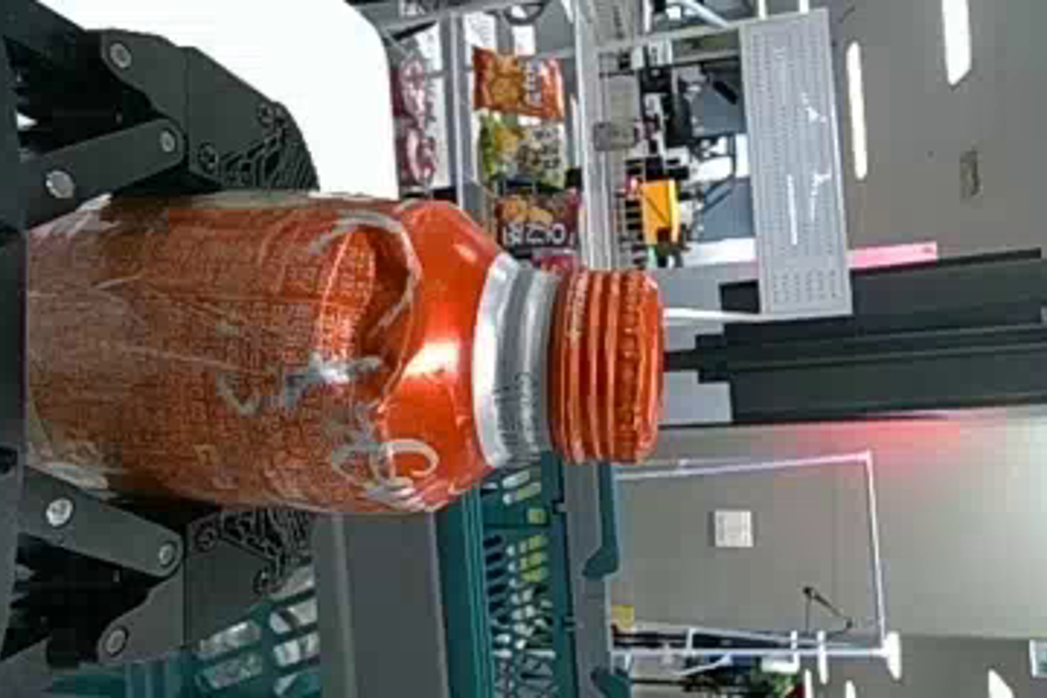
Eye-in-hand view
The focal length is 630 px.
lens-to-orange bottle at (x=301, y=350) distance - 4.6 in
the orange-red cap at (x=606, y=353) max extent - 1.5 in
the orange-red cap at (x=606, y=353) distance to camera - 4.9 in
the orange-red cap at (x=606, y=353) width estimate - 0.9 in
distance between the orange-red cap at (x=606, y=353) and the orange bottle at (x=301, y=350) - 2.3 in
